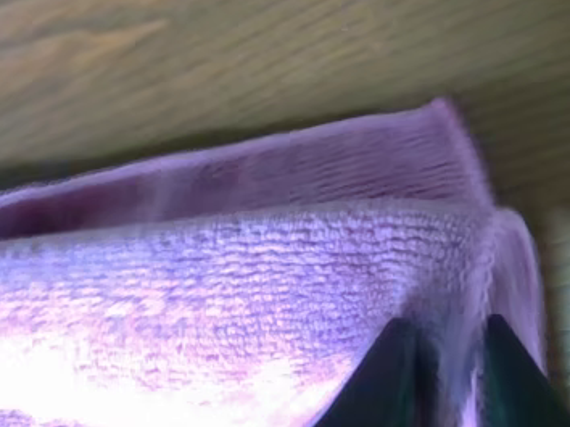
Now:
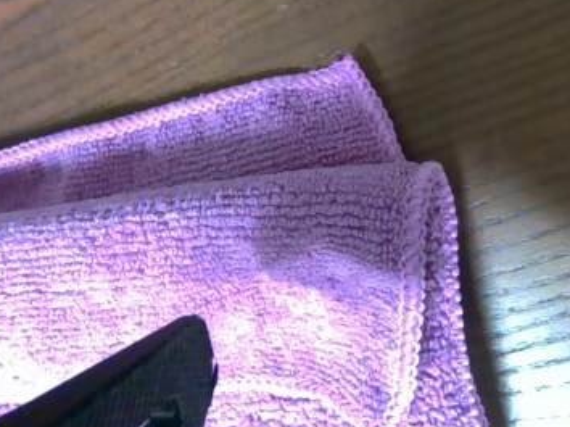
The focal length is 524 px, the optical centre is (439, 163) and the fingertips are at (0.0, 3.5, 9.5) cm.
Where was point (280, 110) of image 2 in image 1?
[373, 147]
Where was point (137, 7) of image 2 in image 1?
[239, 40]
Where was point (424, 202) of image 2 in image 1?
[493, 245]
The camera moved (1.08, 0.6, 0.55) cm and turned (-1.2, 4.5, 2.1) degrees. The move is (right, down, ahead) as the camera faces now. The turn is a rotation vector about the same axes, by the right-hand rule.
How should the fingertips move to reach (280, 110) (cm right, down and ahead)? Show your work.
In image 1: (373, 147)
Lens distortion: small
Corrected for the turn = (373, 147) rotated by (1.2, -4.5, -2.1) degrees = (330, 139)
Disparity in x = 330 - 280 = 50 px
Pixels from centre = 330 - 439 = -109 px
Depth = (focal length · move right - pixels from centre · move ahead) / disparity = (524 · 1.08 - (-109) · 0.55) / 50 = (565.92 - (-59.95)) / 50 = 625.87 / 50 = 12.5 cm
Right of the camera = (x - centre x) · depth / focal length = (280 - 439) · 12.5 / 524 = -3.8 cm
Down from the camera = (y - centre y) · depth / focal length = (110 - 163) · 12.5 / 524 = -1.3 cm
Offset = (right, down, depth) - fingertips = (-3.8, -1.3, 12.5) - (0.0, 3.5, 9.5) = (-3.8, -4.8, 3.0) cm
Between the fingers? no
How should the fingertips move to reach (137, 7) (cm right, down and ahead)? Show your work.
In image 1: (239, 40)
Lens distortion: small
Corrected for the turn = (239, 40) rotated by (1.2, -4.5, -2.1) degrees = (184, 32)
Disparity in x = 184 - 137 = 47 px
Pixels from centre = 184 - 439 = -255 px
Depth = (focal length · move right - pixels from centre · move ahead) / disparity = (524 · 1.08 - (-255) · 0.55) / 47 = (565.92 - (-140.25)) / 47 = 706.17 / 47 = 15.0 cm
Right of the camera = (x - centre x) · depth / focal length = (137 - 439) · 15.0 / 524 = -8.6 cm
Down from the camera = (y - centre y) · depth / focal length = (7 - 163) · 15.0 / 524 = -4.5 cm
Offset = (right, down, depth) - fingertips = (-8.6, -4.5, 15.0) - (0.0, 3.5, 9.5) = (-8.6, -8.0, 5.5) cm
Between the fingers? no
